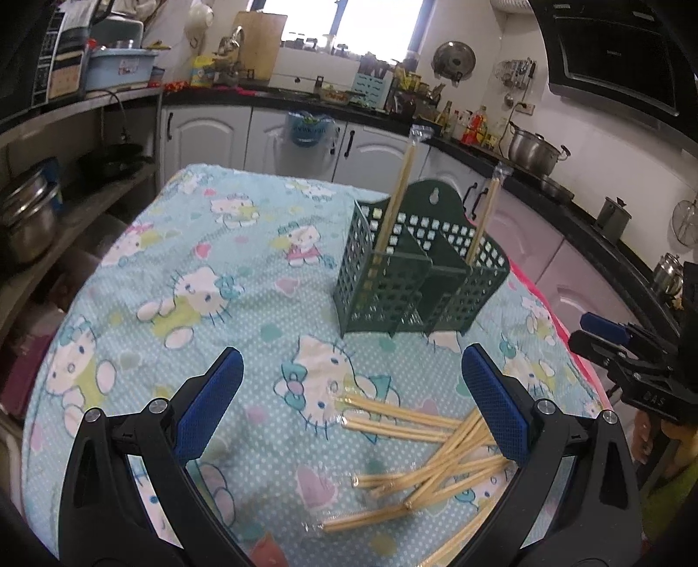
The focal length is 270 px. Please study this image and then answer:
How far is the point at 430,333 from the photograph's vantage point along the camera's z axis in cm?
31.4

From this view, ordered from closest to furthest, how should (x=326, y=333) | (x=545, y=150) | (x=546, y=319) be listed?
(x=326, y=333)
(x=546, y=319)
(x=545, y=150)

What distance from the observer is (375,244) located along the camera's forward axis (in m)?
0.29

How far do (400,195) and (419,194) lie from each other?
0.083 ft

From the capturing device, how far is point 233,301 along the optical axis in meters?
0.27

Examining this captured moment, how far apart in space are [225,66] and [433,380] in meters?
1.61

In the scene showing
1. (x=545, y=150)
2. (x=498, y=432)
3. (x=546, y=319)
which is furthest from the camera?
(x=545, y=150)

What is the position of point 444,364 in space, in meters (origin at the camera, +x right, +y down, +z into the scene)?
(0.107, 0.097, 0.278)

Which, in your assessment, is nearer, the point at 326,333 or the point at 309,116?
the point at 326,333

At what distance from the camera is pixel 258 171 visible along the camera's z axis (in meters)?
1.08

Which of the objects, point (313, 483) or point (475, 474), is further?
point (475, 474)

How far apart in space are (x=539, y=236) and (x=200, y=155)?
4.263 ft

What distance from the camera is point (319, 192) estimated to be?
1.882 feet

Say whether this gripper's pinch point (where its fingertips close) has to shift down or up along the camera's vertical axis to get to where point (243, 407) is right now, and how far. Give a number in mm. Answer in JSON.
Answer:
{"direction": "down", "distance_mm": 69}

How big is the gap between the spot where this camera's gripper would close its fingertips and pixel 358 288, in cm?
11.7

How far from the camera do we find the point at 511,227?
692mm

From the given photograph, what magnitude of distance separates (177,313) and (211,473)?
6.42 inches

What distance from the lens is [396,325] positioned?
28.7cm

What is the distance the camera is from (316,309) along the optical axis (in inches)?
11.75

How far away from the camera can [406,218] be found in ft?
0.94

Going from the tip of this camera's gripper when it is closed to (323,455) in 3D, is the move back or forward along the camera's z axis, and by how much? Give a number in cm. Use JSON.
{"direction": "forward", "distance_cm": 4.3}

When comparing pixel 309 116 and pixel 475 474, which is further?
pixel 309 116

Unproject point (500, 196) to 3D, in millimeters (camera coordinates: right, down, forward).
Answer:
(487, -261, 739)

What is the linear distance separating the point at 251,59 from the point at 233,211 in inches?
53.33

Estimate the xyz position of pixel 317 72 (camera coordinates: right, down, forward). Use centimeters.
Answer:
(-18.3, -121.9, 124.7)

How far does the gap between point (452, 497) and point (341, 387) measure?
0.479 ft

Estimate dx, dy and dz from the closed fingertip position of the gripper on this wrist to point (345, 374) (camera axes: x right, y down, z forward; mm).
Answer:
(-3, 55, 110)
